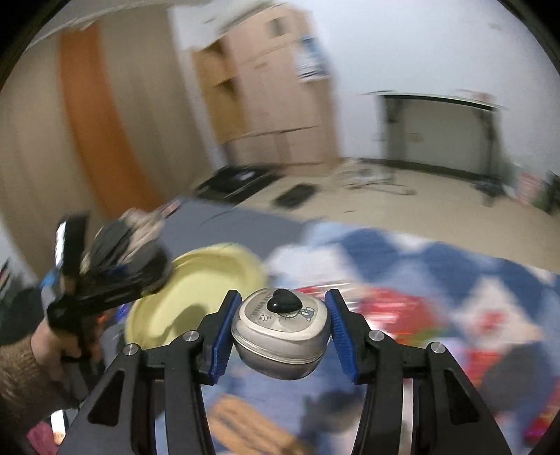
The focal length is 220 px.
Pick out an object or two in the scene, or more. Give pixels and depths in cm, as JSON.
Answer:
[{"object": "black heart-shaped knob", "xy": [285, 302], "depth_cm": 10.0}, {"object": "yellow basin", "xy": [210, 269], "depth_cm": 38.6}]

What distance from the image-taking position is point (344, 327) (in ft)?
0.28

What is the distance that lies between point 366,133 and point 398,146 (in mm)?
310

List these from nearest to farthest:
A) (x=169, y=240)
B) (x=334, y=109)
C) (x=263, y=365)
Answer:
(x=263, y=365), (x=169, y=240), (x=334, y=109)

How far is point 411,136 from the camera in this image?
1.44 meters

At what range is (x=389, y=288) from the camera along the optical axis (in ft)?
0.97

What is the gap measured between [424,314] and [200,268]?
15.14 inches

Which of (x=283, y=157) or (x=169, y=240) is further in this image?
(x=283, y=157)

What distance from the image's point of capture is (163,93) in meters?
1.42

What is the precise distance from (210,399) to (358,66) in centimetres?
210.3

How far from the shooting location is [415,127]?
1372 millimetres

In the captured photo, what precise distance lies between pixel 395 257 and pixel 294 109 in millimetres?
1627

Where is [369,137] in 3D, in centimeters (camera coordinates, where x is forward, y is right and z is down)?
(171.5, 78.1, -87.4)

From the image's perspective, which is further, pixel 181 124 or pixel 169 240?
pixel 181 124

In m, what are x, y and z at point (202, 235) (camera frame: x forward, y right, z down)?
(0.583, -0.225, 0.003)

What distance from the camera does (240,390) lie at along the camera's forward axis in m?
0.23

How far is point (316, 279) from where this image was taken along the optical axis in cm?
36.0

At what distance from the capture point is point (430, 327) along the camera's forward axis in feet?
0.70
